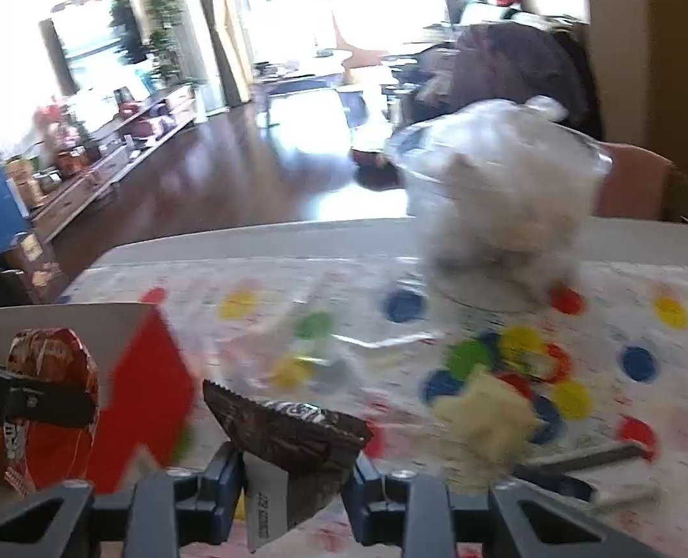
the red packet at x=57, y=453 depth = 0.18m
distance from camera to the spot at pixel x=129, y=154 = 3.13m
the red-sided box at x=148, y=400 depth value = 0.35m
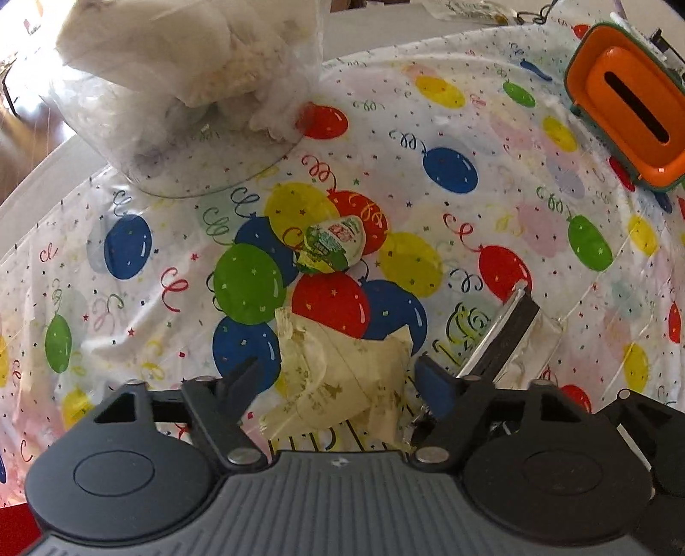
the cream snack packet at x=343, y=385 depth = 0.13m
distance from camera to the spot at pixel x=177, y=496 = 0.04m
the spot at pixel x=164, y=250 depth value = 0.20m
